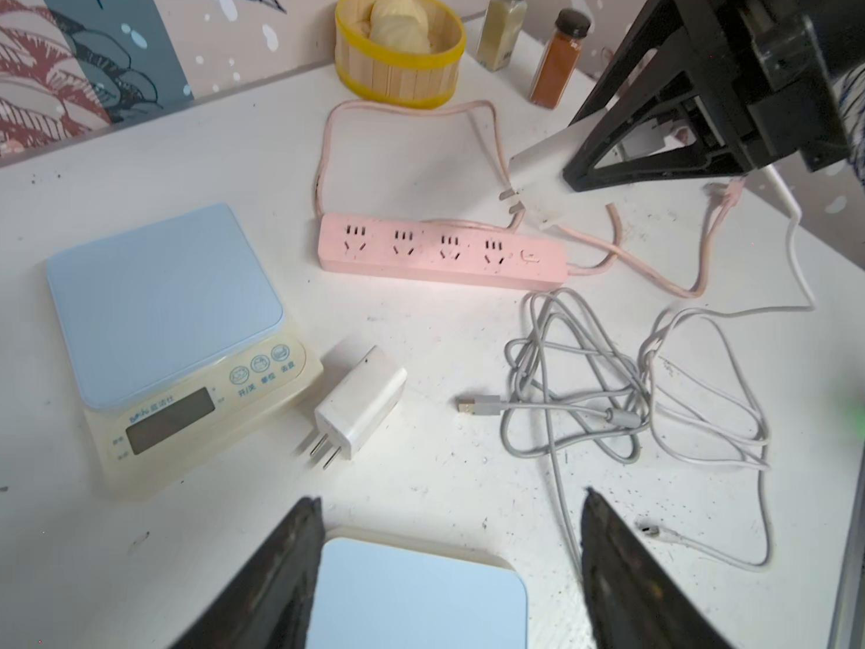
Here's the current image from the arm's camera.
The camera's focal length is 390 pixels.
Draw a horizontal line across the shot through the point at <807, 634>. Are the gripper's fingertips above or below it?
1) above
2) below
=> 1) above
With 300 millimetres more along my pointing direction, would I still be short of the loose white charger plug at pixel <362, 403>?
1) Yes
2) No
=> 2) No
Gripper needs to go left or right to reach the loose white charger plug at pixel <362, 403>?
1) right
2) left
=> 2) left
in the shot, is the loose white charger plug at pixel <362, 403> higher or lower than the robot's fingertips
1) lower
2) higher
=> 2) higher
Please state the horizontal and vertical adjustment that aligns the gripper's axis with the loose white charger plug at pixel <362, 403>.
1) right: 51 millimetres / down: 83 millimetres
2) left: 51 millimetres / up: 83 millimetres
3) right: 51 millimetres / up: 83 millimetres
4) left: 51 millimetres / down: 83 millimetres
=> 4) left: 51 millimetres / down: 83 millimetres
